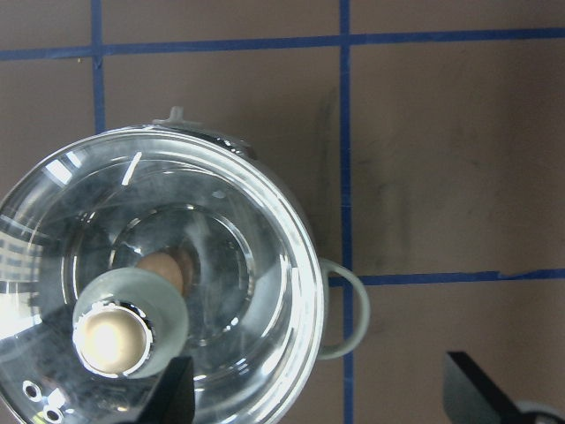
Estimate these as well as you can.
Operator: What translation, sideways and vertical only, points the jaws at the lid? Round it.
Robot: 5 inches to the left / 1 inch up
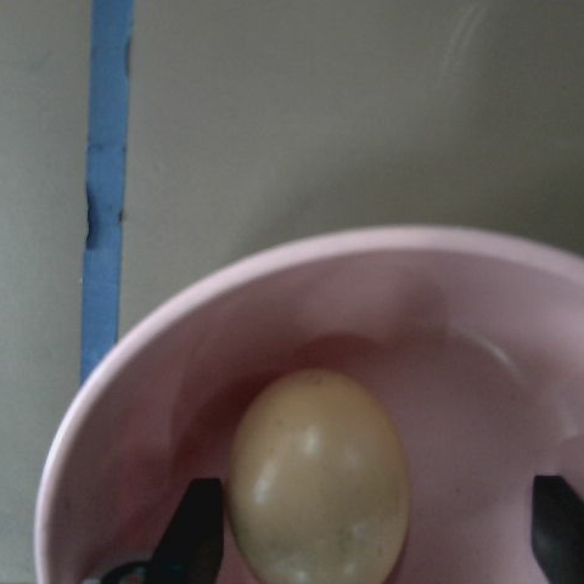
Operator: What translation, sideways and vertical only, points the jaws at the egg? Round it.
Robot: 1 inch to the left / 1 inch up
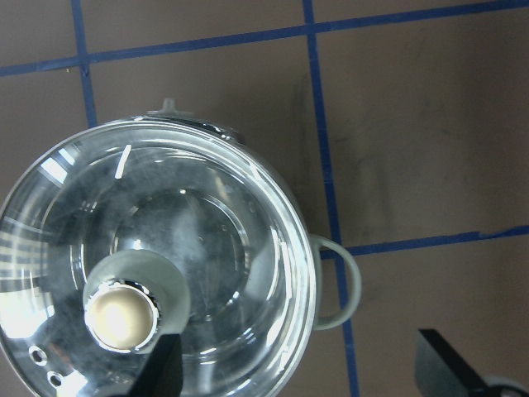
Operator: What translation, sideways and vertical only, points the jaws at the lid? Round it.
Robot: 4 inches to the left / 2 inches up
